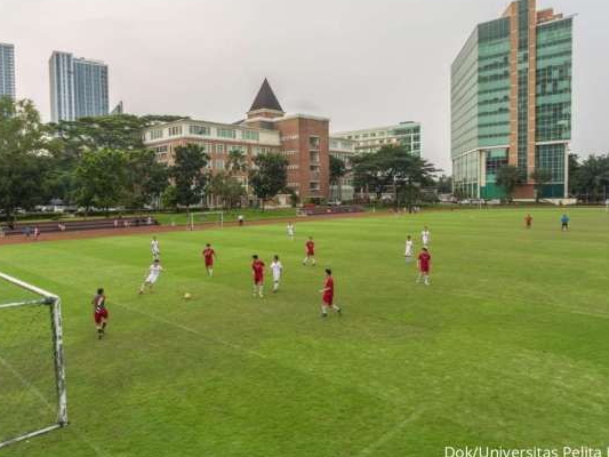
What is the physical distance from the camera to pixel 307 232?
45.3 m

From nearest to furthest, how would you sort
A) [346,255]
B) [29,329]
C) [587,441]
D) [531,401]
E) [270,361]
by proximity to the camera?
[587,441]
[531,401]
[270,361]
[29,329]
[346,255]

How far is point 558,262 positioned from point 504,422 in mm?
19922

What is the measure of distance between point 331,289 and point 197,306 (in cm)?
515

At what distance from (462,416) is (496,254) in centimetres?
2205

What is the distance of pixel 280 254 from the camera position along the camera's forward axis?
29116 millimetres

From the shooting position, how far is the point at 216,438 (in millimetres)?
7288

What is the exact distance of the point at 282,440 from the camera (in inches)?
283

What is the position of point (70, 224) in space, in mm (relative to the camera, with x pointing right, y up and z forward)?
(-29220, 499, 53834)

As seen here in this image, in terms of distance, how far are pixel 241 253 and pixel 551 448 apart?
2429 cm

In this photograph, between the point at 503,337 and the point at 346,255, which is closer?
the point at 503,337

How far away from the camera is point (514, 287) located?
60.6ft

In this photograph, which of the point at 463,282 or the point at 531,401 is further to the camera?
the point at 463,282

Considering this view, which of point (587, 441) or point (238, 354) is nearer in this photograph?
point (587, 441)

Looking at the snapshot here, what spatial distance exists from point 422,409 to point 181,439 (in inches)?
169

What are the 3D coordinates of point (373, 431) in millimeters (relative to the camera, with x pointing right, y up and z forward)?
(1148, -3403, 7453)

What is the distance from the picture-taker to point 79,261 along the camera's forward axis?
1069 inches

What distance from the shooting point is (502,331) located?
12.7 metres

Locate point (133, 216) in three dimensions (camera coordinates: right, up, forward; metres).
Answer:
(-26.79, 1.88, 67.55)

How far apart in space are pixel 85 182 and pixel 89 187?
121cm

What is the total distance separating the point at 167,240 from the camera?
3946 cm

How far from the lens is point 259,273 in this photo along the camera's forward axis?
55.3 feet

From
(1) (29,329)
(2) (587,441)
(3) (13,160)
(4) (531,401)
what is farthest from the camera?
(3) (13,160)
